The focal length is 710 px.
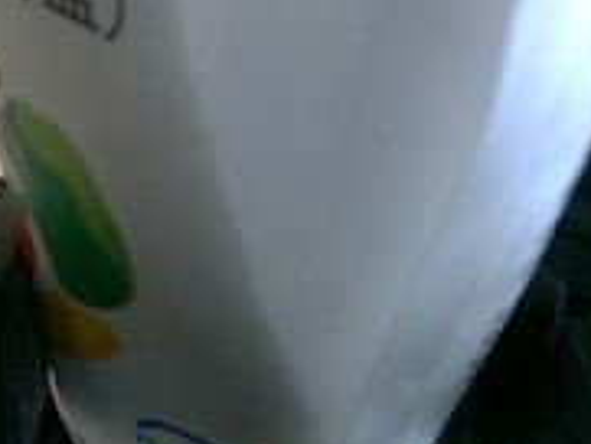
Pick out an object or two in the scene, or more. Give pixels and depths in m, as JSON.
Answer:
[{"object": "bag", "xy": [308, 31], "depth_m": 0.050}]

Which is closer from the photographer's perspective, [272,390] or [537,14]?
[537,14]

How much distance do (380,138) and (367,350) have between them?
0.88 inches

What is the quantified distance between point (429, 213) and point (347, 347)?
0.016 metres

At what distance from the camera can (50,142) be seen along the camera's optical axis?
0.061 m

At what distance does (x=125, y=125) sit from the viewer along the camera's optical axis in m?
0.056

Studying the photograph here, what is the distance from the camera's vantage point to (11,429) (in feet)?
0.243

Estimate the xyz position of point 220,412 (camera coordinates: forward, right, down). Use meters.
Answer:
(0.076, -0.008, 0.020)

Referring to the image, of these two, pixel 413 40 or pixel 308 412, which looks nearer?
pixel 413 40

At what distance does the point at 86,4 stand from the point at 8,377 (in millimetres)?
42

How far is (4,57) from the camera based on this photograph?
5.8 centimetres

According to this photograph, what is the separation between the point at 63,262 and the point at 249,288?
0.067 feet

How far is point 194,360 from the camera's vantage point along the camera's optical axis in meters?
0.072

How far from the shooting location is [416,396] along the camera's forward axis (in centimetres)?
7.6

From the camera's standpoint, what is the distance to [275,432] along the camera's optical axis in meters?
0.076

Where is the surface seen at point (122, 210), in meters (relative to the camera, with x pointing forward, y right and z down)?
(0.062, -0.015, -0.001)

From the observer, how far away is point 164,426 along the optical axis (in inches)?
3.13
